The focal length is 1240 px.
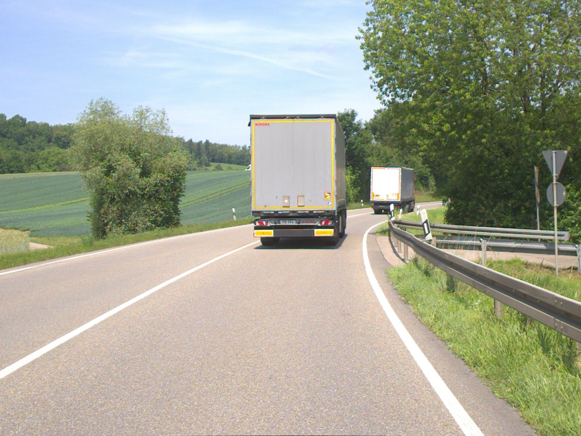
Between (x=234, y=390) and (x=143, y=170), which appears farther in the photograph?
(x=143, y=170)

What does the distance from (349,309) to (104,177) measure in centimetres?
5917

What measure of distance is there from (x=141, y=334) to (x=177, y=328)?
61 centimetres

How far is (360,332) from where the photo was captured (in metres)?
14.4

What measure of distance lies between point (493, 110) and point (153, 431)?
3932 centimetres

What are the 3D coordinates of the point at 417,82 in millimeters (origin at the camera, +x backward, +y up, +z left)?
(-49598, 5363, -5046)

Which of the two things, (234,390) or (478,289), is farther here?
(478,289)

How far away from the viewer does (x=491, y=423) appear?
8619mm

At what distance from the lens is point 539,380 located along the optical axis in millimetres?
9656

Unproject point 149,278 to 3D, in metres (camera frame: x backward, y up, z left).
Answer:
(-23.66, -1.15, 2.69)

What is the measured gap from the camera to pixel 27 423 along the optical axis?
8494mm

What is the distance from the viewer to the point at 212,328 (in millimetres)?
14655

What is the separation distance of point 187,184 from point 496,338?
217 ft

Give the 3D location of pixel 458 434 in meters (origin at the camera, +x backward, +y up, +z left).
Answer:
(-8.23, -1.42, -1.11)

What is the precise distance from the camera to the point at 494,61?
46101mm

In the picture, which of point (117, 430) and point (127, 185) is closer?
point (117, 430)

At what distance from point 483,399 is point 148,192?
6841 cm

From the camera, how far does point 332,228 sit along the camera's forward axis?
3625 centimetres

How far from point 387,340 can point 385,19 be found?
38099 mm

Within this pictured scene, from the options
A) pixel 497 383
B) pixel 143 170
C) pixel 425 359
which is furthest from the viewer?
pixel 143 170

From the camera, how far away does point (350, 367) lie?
1146 centimetres

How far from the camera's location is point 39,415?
28.8 ft

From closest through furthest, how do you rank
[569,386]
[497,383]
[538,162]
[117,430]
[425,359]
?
[117,430] < [569,386] < [497,383] < [425,359] < [538,162]
